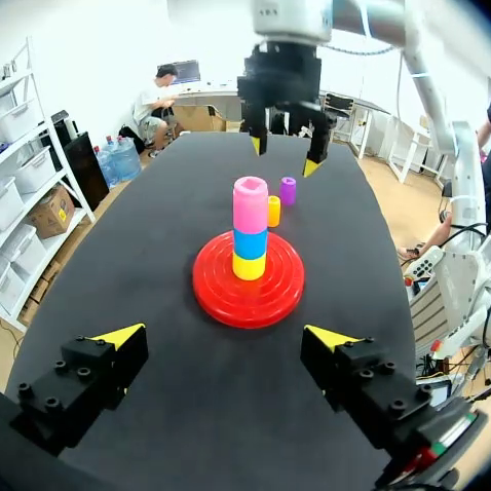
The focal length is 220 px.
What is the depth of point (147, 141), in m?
2.415
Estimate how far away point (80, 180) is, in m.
1.463
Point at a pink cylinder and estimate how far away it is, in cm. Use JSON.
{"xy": [251, 190], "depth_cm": 20.8}
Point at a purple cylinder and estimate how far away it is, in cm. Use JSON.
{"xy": [288, 185], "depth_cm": 41.3}
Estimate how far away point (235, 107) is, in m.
2.510
